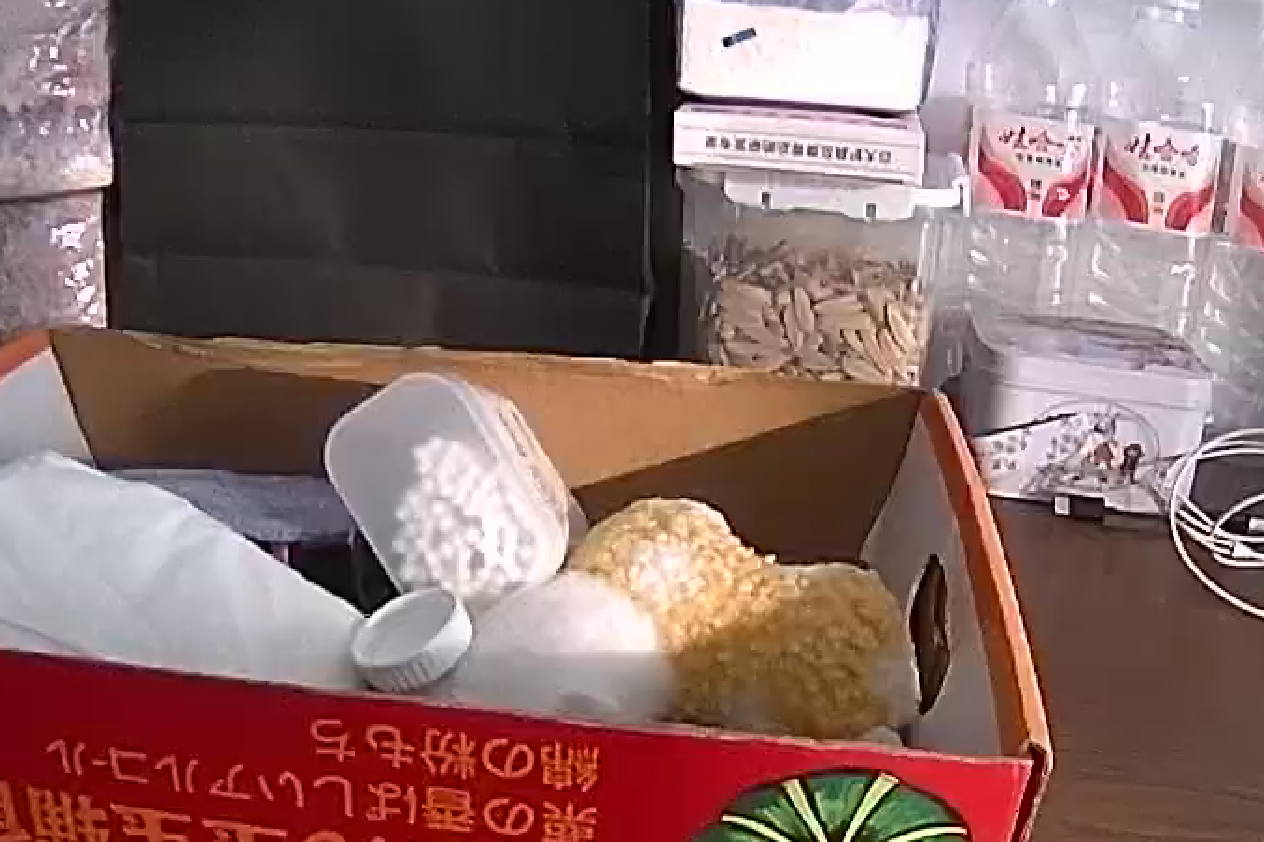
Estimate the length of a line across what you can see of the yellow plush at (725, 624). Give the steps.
Actual size ~ 9.8 cm
Edge pixels: (569, 562), (917, 701)
Size in pixels = sqrt((917 - 569)**2 + (701 - 562)**2) = 375 px
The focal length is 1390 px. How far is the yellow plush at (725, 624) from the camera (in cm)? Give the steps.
Distance = focal length * actual size / size in pixels = 1390 * 9.8 / 375 = 36.3 cm
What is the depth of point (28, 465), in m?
0.35
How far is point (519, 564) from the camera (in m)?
0.36
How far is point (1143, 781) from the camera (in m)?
0.36
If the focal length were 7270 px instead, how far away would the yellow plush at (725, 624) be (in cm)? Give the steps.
Distance = focal length * actual size / size in pixels = 7270 * 9.8 / 375 = 190.0 cm
